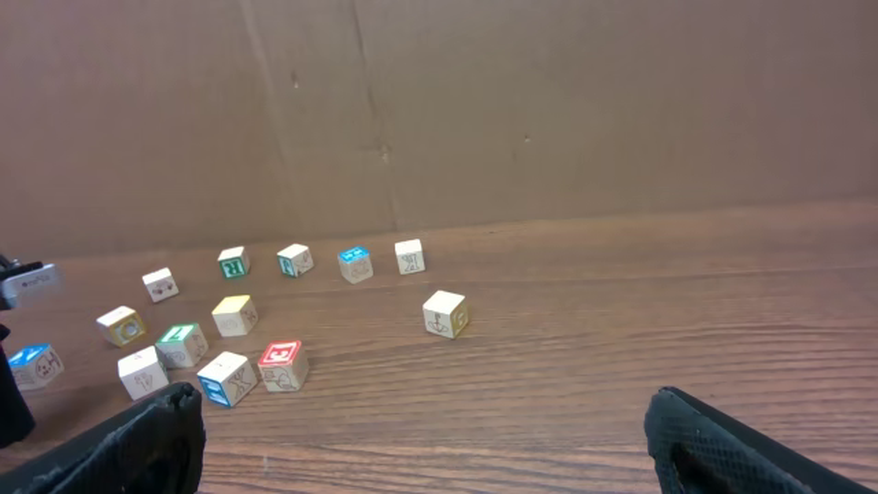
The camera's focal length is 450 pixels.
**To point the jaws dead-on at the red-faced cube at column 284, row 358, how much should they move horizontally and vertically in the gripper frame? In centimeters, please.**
12.6 to the left and 16.8 down

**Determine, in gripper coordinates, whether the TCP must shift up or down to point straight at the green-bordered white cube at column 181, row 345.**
down

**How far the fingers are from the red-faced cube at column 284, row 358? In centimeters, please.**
30.7

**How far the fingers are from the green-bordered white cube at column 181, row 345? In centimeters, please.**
40.6

